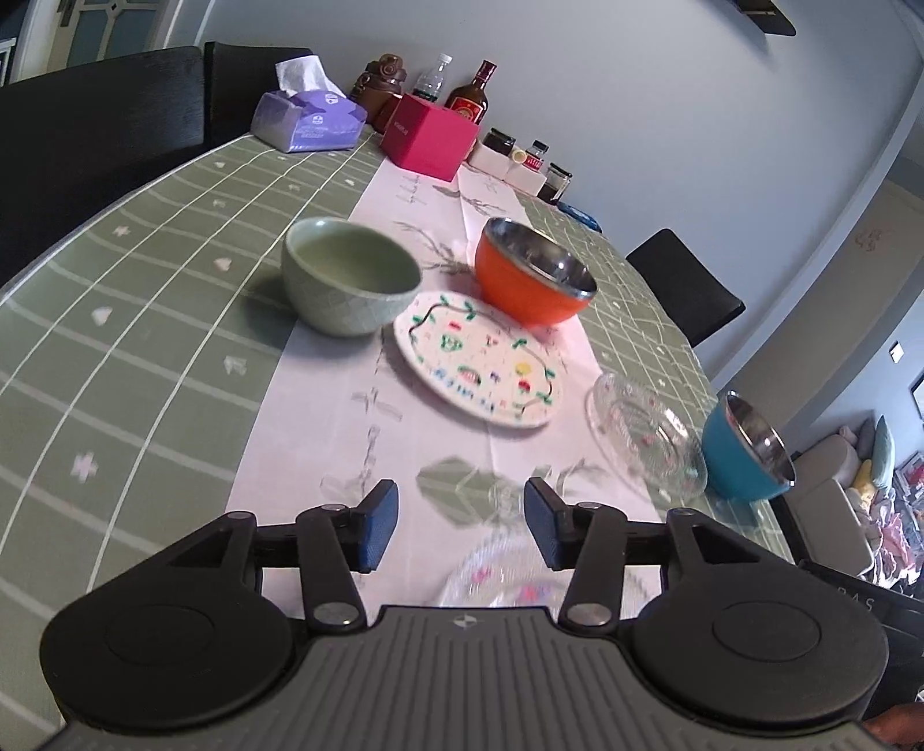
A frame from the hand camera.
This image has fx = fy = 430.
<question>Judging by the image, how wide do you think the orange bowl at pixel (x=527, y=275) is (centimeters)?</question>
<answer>Around 11.4 cm</answer>
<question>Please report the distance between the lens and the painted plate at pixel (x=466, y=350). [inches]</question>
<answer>Around 13.4 in</answer>
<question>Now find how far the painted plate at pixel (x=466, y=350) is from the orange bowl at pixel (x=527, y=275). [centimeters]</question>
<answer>Around 9.0 cm</answer>
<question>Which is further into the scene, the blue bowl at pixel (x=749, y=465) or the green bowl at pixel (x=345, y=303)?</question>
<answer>The blue bowl</answer>
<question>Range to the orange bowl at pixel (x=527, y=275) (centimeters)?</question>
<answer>Around 36.3 cm</answer>
